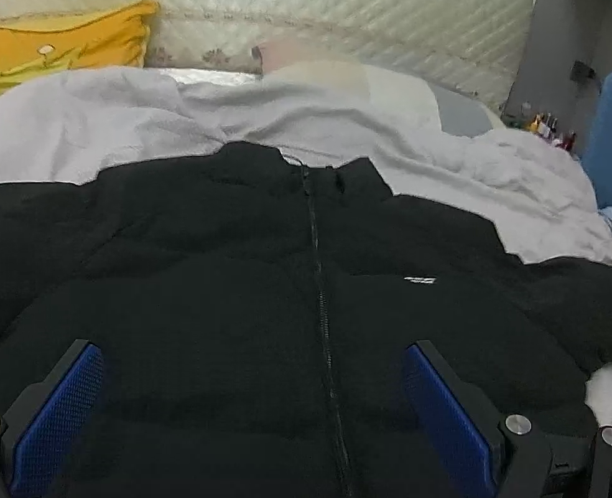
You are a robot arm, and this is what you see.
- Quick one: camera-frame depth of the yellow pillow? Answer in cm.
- About 69.1 centimeters.
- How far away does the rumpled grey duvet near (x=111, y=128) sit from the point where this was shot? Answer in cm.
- Close to 47.9 centimeters.
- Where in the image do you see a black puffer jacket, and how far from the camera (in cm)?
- (x=260, y=290), 31.4 centimeters
